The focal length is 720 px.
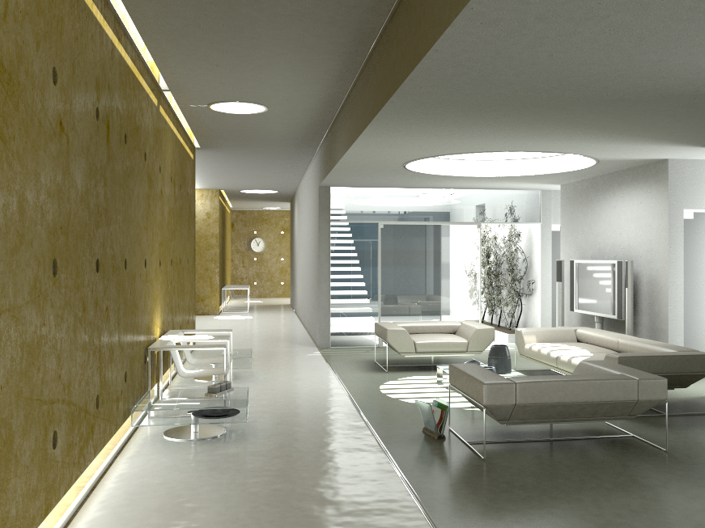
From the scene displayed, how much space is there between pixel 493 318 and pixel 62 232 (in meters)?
12.1

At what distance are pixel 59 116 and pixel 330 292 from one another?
8352 mm

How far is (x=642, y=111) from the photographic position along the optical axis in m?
5.82

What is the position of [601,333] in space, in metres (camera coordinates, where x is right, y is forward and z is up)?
(3.03, 8.65, -0.85)

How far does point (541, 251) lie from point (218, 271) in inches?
367

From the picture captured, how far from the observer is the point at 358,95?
7.09m

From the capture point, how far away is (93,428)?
4674 mm

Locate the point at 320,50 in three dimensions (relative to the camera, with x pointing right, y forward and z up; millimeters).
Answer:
(-273, 6212, 1851)

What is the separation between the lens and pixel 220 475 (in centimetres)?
498

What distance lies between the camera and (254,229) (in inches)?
1056

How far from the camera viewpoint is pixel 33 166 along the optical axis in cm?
343

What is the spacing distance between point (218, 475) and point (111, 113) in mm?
2682

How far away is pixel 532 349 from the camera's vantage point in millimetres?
8772

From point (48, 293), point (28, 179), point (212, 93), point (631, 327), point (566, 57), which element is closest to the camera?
point (28, 179)

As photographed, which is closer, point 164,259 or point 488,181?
point 164,259

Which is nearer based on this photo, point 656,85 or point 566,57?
point 566,57

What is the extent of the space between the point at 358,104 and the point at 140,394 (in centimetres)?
343

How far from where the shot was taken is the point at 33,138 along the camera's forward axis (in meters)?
3.43

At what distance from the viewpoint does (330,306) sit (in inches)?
474

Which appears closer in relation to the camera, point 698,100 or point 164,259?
point 698,100

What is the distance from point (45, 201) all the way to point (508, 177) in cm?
804

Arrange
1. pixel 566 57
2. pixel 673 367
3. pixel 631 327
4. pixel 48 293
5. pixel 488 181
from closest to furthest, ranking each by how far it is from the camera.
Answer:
pixel 48 293
pixel 566 57
pixel 673 367
pixel 631 327
pixel 488 181

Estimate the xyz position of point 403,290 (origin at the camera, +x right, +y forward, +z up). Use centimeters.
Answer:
(87, 1216, -45)
